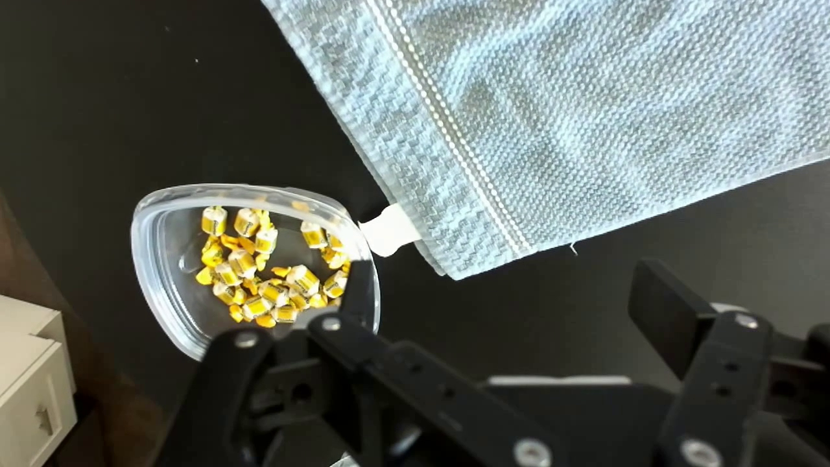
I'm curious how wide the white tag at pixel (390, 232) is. 3.7 cm
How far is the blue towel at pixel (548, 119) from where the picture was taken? 29.6 cm
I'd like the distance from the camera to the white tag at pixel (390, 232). 36.1 cm
